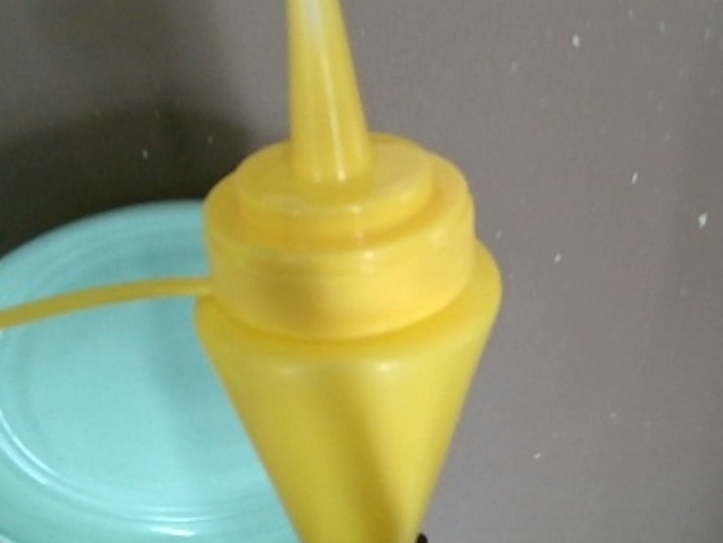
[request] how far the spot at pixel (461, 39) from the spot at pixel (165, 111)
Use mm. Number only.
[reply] 102
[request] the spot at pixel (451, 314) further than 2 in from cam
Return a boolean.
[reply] true
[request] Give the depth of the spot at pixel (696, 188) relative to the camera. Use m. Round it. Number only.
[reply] 0.32
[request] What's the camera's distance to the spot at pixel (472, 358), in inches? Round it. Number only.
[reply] 4
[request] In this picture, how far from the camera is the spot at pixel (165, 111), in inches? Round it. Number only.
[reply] 10
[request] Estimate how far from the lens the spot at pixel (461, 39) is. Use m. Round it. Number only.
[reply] 0.26
